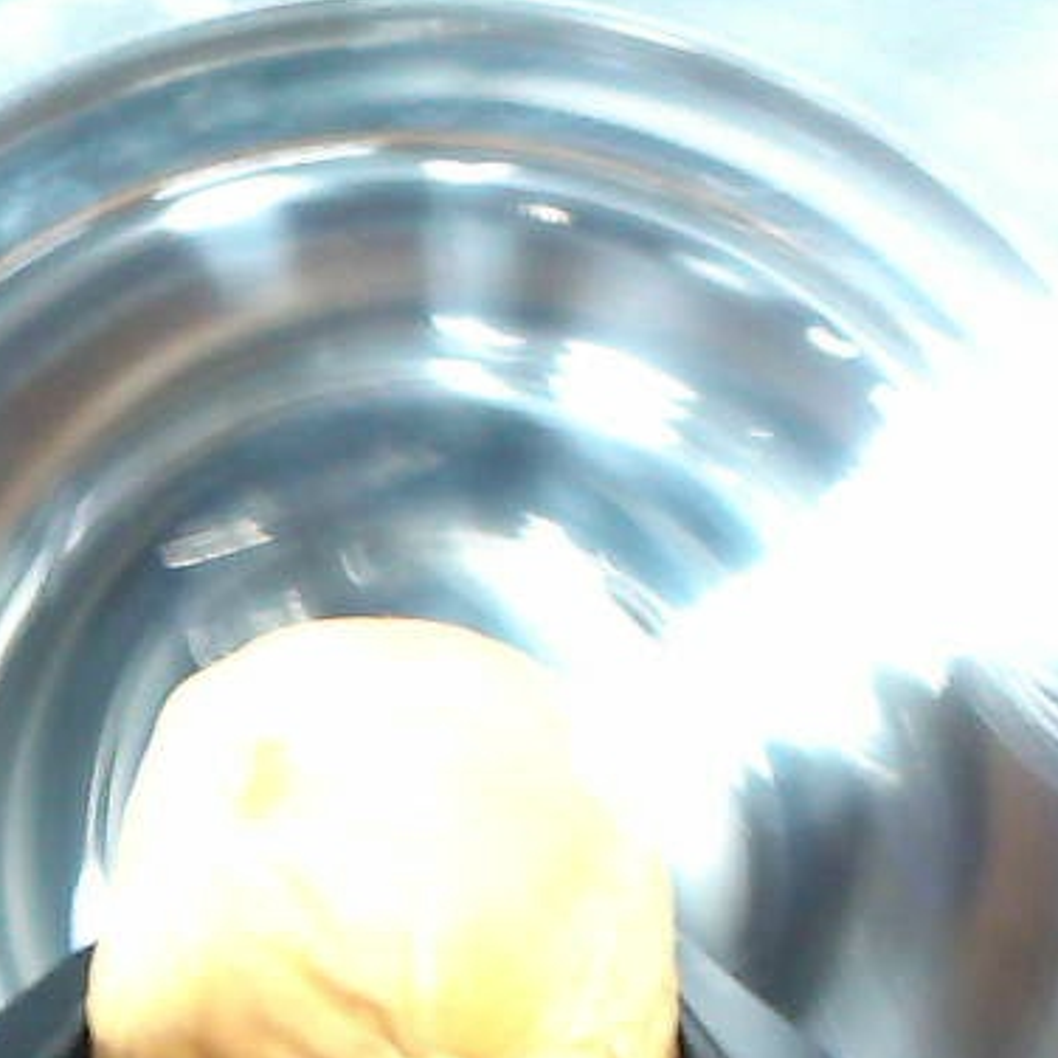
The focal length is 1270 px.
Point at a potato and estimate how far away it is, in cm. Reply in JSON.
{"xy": [381, 972], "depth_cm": 9.1}
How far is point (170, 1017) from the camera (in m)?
0.095
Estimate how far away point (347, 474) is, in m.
0.255
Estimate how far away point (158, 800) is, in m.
0.106
